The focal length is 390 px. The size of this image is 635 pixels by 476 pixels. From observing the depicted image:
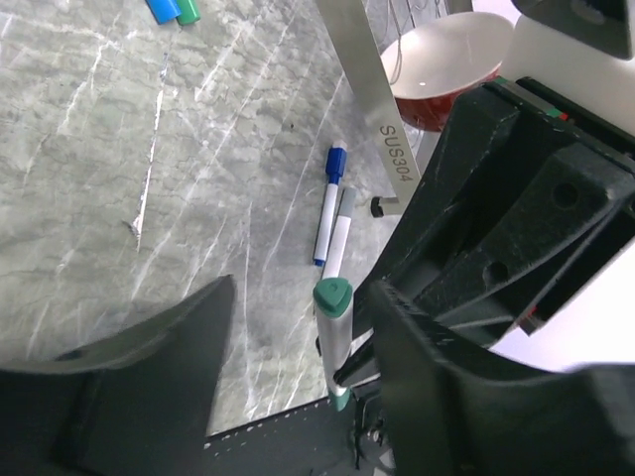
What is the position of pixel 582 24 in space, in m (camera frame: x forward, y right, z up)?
(0.117, 0.081, 0.066)

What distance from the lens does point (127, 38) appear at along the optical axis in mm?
186

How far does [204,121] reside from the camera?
0.227 m

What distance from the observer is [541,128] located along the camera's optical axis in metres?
0.123

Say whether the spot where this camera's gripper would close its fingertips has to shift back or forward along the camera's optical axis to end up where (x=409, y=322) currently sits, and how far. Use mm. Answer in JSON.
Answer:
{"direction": "back", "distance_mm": 52}

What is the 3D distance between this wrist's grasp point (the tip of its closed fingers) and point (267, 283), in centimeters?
13.0

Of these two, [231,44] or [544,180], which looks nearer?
[544,180]

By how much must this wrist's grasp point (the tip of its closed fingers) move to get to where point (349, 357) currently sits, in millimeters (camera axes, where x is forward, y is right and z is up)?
(9, 20, -30)

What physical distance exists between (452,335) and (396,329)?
0.056 feet

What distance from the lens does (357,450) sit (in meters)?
0.385

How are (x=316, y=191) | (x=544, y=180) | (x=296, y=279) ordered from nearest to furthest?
1. (x=544, y=180)
2. (x=296, y=279)
3. (x=316, y=191)

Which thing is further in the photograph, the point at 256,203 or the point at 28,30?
the point at 256,203

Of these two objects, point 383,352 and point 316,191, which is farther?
point 316,191

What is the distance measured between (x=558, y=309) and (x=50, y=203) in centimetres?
21.8

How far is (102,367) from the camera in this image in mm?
64

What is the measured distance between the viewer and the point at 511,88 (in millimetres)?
132

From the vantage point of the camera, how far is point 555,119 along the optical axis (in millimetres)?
122

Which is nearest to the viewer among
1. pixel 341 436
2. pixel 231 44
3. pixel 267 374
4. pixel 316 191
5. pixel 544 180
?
pixel 544 180

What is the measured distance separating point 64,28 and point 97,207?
0.077 metres

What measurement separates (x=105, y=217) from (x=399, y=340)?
14.8 cm

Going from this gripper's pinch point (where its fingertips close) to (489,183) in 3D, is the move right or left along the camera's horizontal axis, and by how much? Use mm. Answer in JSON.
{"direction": "right", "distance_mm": 71}

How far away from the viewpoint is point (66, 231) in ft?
0.544

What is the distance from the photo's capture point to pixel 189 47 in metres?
0.216

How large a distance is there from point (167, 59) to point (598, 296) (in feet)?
2.224

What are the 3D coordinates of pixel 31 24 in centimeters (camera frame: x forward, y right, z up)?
(15.3, -11.4, 8.6)

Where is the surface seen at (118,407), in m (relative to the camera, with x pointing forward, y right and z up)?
(0.067, -0.034, -0.029)

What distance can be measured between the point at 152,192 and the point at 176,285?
5.1cm
